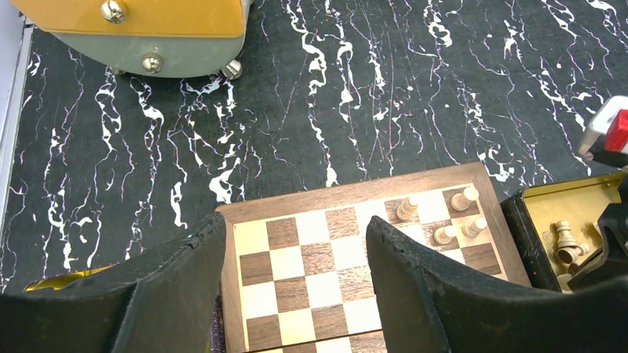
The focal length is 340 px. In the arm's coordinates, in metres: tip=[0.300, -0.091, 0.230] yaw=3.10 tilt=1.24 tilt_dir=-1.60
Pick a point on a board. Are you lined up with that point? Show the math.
Board: at (297, 297)
Where the gripper would land if lowered vertically: (305, 270)
Offset right in the picture ≈ -0.007 m
Offset up in the picture ≈ -0.025 m
Picture right, in the arm's axes = (cos(yaw), sin(yaw)) = (cos(3.10), sin(3.10)) = (-0.999, 0.042)
Picture up, in the arm's axes = (-sin(yaw), cos(yaw)) = (-0.042, -0.999)
Move = offset right × picture right + offset up × picture up = -0.007 × (-0.999, 0.042) + (-0.025) × (-0.042, -0.999) = (0.008, 0.025) m
Goal = tip + move = (0.300, -0.091) + (0.008, 0.025) = (0.308, -0.066) m
Distance to move = √(0.008² + 0.025²) = 0.026 m
Lined up (within 0.02 m)? 0.026 ≥ 0.02, so no
